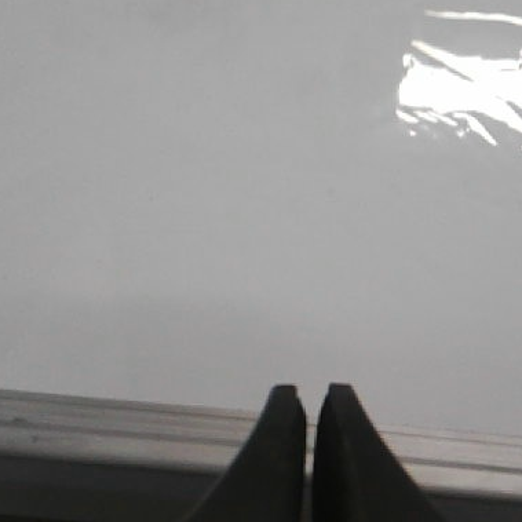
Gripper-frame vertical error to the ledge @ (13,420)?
down: 0.059m

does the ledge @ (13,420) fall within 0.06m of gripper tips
no

